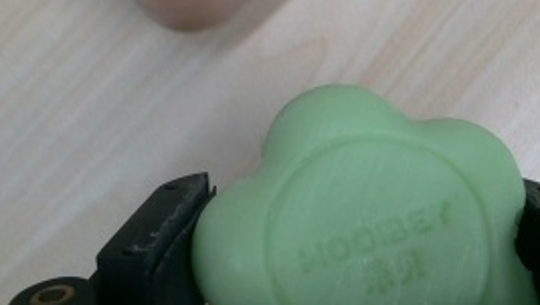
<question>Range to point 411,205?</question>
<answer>about 7.2 cm</answer>
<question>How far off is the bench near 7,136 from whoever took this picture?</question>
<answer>about 16.2 cm</answer>
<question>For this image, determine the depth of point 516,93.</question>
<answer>about 14.8 cm</answer>
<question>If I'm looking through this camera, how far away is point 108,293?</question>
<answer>about 6.9 cm</answer>
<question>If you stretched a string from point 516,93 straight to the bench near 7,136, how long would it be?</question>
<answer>about 17.9 cm</answer>
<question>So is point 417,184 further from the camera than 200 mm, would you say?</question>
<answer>no</answer>
